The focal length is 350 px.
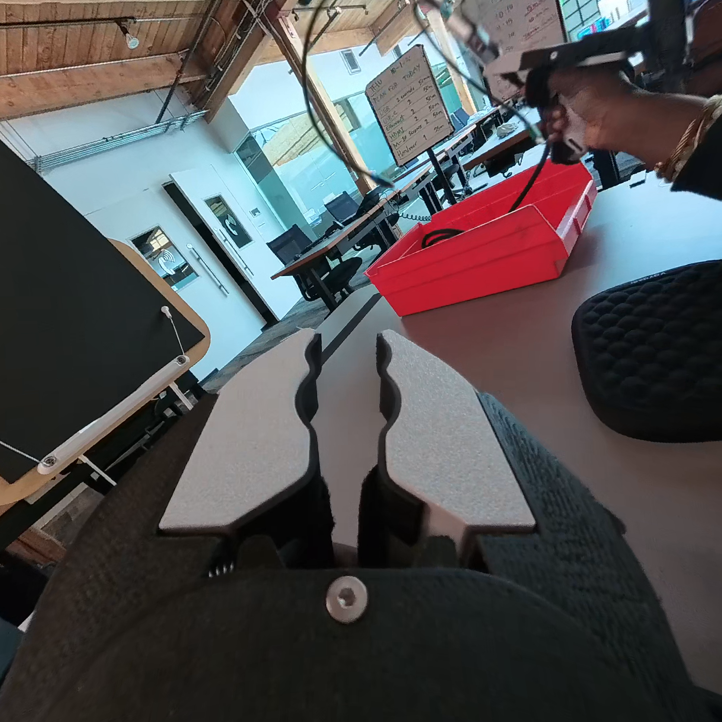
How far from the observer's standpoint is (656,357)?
243 millimetres

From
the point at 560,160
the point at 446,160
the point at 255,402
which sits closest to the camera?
the point at 255,402

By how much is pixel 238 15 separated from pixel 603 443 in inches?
231.92

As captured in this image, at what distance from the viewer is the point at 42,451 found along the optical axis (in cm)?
40.5

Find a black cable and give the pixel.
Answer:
(537, 171)

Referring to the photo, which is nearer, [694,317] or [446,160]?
[694,317]

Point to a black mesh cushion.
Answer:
(677,350)

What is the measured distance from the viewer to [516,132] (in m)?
1.555

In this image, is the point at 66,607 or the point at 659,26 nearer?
the point at 66,607

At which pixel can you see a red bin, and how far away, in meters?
[484, 250], 0.455 meters

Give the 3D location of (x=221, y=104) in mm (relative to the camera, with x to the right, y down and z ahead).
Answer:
(-1999, -3646, 4874)

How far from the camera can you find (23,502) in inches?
52.13

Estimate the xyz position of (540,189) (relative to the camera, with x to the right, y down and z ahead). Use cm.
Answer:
(27.8, -26.7, 55.0)

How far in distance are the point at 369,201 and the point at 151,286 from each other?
2644mm

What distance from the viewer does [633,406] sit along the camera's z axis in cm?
22.5

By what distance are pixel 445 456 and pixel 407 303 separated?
52.8 cm

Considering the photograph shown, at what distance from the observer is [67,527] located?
2870mm

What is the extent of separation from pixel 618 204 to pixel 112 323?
29.67 inches

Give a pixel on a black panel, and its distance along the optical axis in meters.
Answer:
(26,281), 0.447 meters

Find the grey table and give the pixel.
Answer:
(593, 481)

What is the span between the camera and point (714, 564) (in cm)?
16.2

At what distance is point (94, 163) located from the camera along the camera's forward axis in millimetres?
4074
